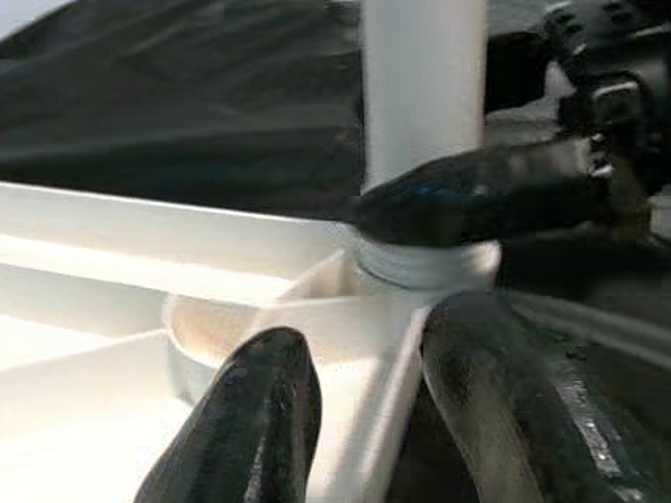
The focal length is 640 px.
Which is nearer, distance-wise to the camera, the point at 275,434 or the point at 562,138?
the point at 275,434

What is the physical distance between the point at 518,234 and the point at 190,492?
14.8 centimetres

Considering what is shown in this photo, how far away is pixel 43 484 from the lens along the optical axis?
7.37 inches

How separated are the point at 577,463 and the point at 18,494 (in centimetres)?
18.0

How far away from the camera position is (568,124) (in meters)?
0.205

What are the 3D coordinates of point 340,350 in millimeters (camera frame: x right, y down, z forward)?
(2, 32, 205)

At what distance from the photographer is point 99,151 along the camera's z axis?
0.349 metres

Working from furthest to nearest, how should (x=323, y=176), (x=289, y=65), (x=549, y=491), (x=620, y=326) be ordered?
(x=289, y=65), (x=323, y=176), (x=620, y=326), (x=549, y=491)

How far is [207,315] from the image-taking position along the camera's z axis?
0.208 meters

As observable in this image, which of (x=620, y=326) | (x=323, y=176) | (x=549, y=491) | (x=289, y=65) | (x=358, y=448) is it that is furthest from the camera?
(x=289, y=65)

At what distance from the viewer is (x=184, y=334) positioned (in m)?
0.203

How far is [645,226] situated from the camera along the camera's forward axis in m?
0.190

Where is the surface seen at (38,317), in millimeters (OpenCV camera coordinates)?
(-114, 25, 241)

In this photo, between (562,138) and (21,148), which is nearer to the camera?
(562,138)

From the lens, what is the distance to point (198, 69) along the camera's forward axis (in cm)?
42.4

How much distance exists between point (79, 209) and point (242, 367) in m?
0.204

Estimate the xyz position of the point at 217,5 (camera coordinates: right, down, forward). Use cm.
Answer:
(-9.5, -19.8, 51.6)

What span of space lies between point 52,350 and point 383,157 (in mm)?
138

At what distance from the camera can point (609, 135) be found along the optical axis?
0.631ft

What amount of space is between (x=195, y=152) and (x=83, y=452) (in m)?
0.185

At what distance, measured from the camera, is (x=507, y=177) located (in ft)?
0.598

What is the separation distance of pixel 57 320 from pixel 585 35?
0.207m
